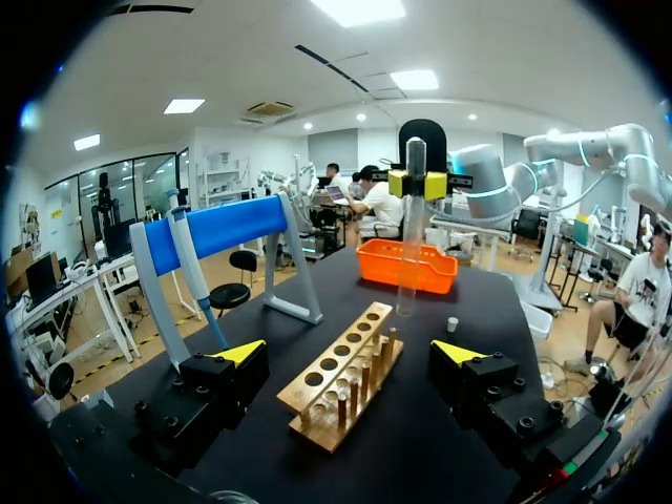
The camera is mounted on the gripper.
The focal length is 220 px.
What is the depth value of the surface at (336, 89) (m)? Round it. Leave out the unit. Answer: 2.8
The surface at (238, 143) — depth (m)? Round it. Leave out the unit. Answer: 4.2
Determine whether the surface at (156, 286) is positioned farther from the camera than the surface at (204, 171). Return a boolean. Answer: false
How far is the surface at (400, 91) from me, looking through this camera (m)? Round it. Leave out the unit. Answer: 2.8
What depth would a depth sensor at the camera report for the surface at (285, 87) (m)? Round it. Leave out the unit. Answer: 2.5
